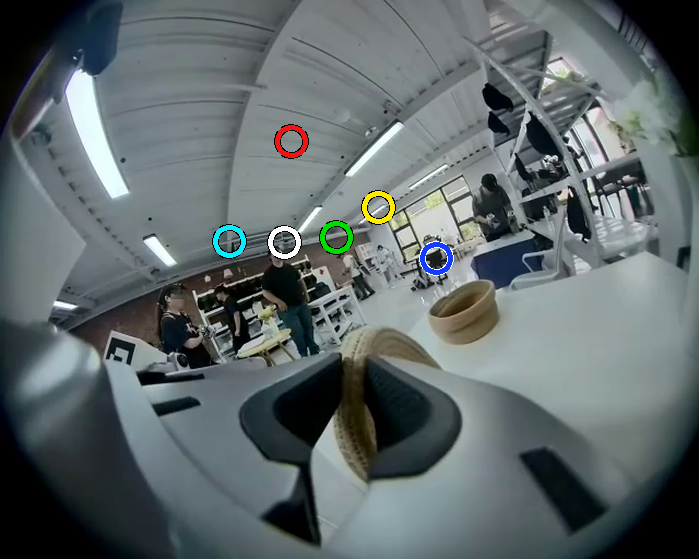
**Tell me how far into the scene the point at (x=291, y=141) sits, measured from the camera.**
175 centimetres

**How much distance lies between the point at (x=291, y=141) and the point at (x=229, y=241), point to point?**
259 centimetres

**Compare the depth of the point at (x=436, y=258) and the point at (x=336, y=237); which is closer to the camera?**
the point at (x=436, y=258)

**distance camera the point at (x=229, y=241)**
312 centimetres

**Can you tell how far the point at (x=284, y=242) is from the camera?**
450 centimetres

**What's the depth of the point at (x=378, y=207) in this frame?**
498 centimetres

